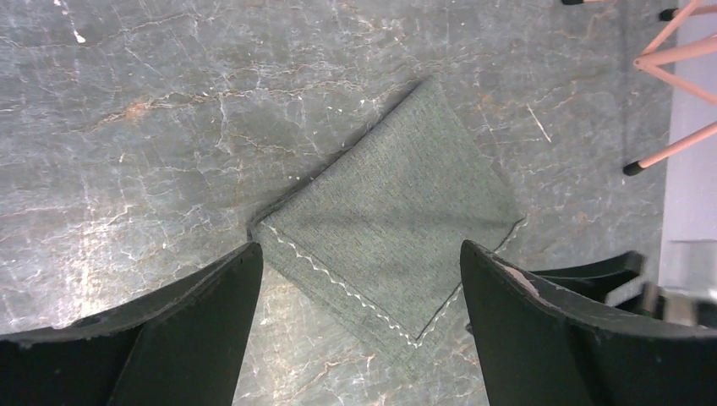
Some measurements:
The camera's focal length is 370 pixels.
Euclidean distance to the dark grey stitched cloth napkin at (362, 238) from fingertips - 0.219 metres
